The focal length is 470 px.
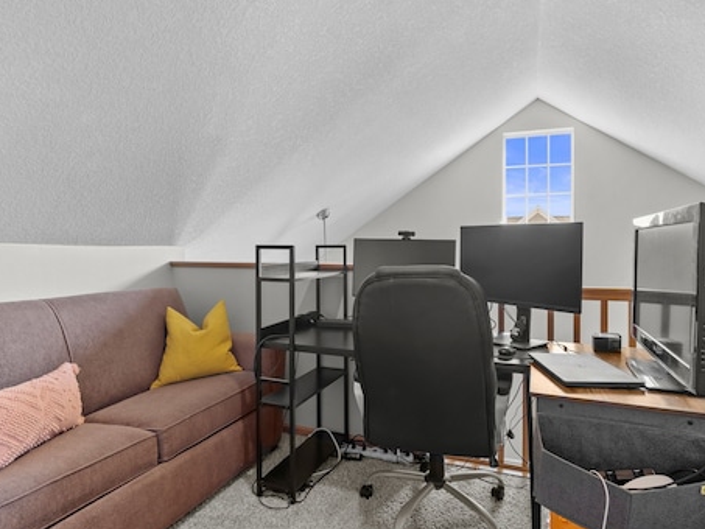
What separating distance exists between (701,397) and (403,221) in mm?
4816

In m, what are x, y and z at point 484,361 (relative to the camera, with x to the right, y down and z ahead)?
(0.44, 0.32, 1.57)

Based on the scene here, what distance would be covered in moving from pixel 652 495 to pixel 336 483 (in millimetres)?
1435

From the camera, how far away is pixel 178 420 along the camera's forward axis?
6.65ft

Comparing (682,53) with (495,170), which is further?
(495,170)

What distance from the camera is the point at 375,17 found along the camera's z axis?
2315 mm

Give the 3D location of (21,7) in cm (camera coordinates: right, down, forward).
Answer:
(-95, -74, 134)

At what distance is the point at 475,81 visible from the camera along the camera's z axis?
3778 millimetres

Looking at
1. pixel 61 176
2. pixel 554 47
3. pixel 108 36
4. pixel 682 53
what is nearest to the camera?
pixel 108 36

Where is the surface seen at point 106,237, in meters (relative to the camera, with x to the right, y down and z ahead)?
(-1.39, -0.16, 2.68)

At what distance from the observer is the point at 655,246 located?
1.69 m

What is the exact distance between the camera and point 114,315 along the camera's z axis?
8.11 feet

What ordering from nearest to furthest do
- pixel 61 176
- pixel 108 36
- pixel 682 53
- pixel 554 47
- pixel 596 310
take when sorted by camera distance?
1. pixel 108 36
2. pixel 61 176
3. pixel 682 53
4. pixel 554 47
5. pixel 596 310

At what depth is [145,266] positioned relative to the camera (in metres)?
3.03

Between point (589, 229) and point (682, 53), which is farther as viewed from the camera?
point (589, 229)

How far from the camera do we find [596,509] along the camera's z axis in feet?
4.50

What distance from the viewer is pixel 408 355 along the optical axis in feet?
5.41

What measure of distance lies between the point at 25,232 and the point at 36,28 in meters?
1.16

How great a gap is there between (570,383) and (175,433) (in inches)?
60.9

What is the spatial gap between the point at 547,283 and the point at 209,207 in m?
2.07

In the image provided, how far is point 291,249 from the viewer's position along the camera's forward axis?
212 cm

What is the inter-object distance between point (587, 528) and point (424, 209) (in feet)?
15.7
